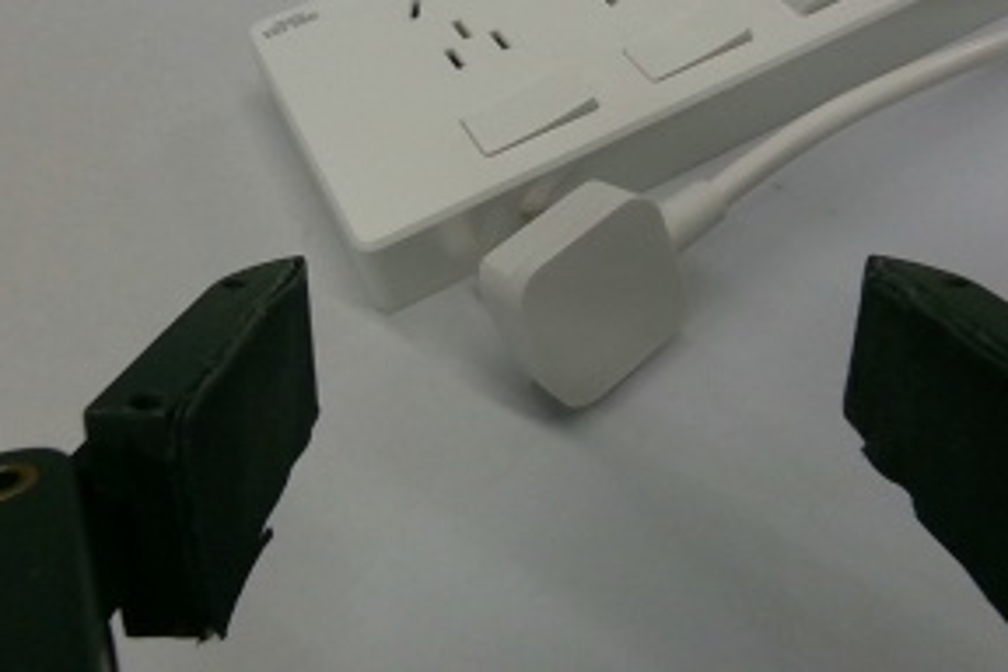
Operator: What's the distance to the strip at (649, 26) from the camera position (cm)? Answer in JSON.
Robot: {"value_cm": 19.1}
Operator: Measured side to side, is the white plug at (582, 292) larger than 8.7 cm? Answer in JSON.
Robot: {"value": false}
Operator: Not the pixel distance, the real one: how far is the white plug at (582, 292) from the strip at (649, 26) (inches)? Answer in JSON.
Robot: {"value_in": 3.3}
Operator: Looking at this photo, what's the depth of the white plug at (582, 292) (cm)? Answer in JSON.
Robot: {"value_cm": 14.4}
